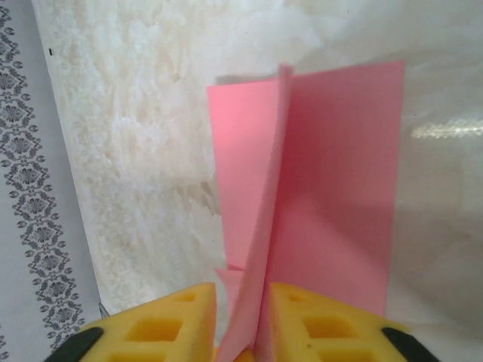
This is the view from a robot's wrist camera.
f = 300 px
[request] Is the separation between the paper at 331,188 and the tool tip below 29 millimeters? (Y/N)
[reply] N.
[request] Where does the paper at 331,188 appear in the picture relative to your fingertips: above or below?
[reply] Above.
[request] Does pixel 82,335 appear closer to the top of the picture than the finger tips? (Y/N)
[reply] N.
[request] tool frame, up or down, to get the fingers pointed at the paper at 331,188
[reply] Up.
